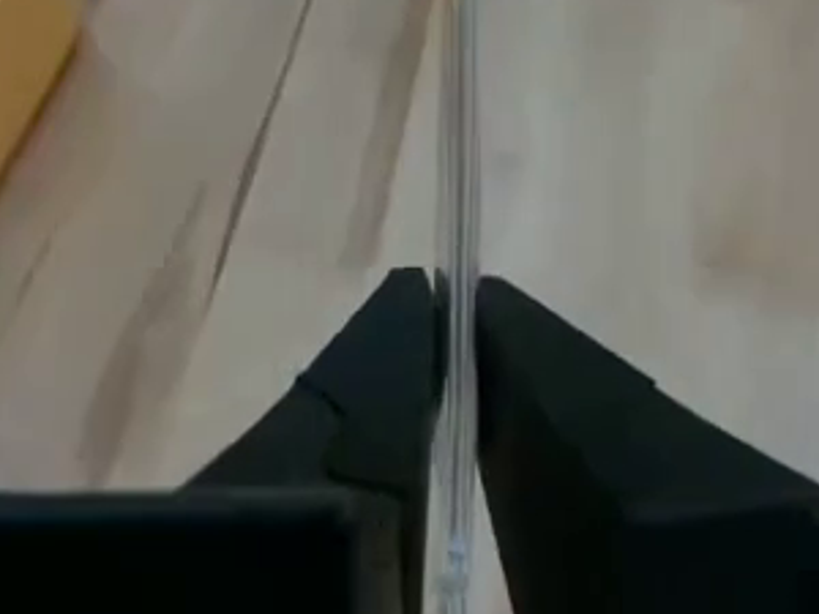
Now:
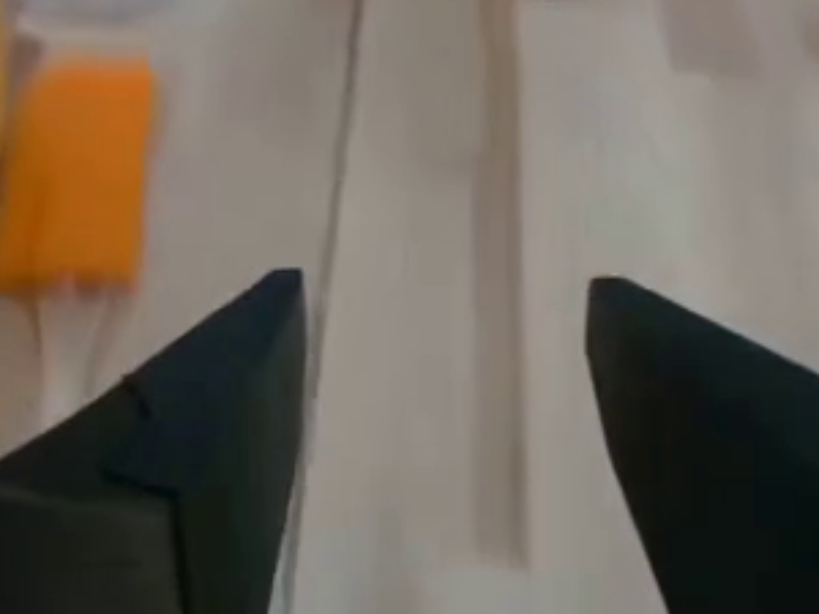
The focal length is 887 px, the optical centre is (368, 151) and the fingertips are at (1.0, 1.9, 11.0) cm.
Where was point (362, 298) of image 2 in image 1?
[291, 132]
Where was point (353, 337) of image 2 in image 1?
[281, 155]
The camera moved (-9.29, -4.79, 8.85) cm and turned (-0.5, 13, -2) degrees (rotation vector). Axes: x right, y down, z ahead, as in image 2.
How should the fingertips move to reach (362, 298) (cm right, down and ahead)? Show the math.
Match in image 1: (291, 132)
Lens distortion: small
With the camera's turn undone = (291, 132) rotated by (0.5, -13, 2) degrees = (81, 117)
Shift in x = 81 - 362 = -281 px
Pixels from centre = 81 - 368 = -287 px
Depth = (focal length * move right - pixels from centre * move ahead) / shift = (887 * (-9.29) - (-287) * 8.85) / (-281) = (-8240.23 - (-2539.95)) / (-281) = -5700.28 / (-281) = 20.3 cm
Right of the camera = (x - centre x) * depth / focal length = (362 - 368) * 20.3 / 887 = -0.1 cm
Down from the camera = (y - centre y) * depth / focal length = (298 - 151) * 20.3 / 887 = 3.4 cm
From the fingertips = (right, down, depth) - fingertips = (-0.1, 3.4, 20.3) - (1.0, 1.9, 11.0) = (-1.1, 1.5, 9.3) cm
Between the fingers? no
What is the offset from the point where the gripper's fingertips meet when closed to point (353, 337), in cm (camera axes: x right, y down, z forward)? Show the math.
Match in image 1: (281, 155)
Lens distortion: small
With the camera's turn undone = (281, 155) rotated by (0.5, -13, 2) degrees = (70, 140)
Shift in x = 70 - 353 = -283 px
Pixels from centre = 70 - 368 = -298 px
Depth = (focal length * move right - pixels from centre * move ahead) / shift = (887 * (-9.29) - (-298) * 8.85) / (-283) = (-8240.23 - (-2637.3)) / (-283) = -5602.93 / (-283) = 19.8 cm
Right of the camera = (x - centre x) * depth / focal length = (353 - 368) * 19.8 / 887 = -0.3 cm
Down from the camera = (y - centre y) * depth / focal length = (337 - 151) * 19.8 / 887 = 4.2 cm
From the fingertips = (right, down, depth) - fingertips = (-0.3, 4.2, 19.8) - (1.0, 1.9, 11.0) = (-1.3, 2.3, 8.8) cm
Between the fingers? no
